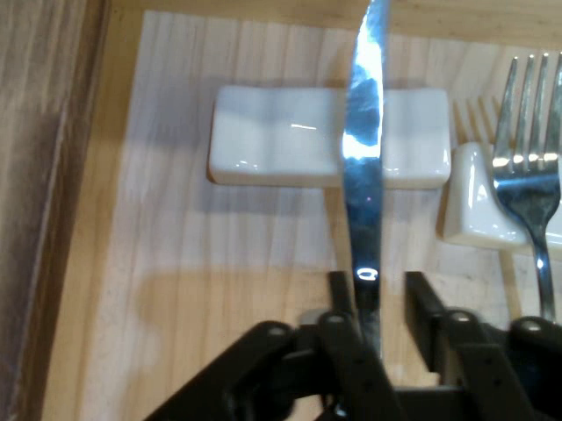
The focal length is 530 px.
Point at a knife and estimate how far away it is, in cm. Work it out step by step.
Location: (362, 138)
Edge pixels: (343, 175), (381, 176)
Span in pixels = √((381 - 343)² + (176 - 175)²) = 38 px
Actual span ≈ 1.6 cm
Distance = focal length · actual span / span in pixels = 530 · 1.6 / 38 = 22.3 cm
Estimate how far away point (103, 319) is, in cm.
24.5
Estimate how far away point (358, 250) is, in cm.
23.0
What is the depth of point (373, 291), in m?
0.234
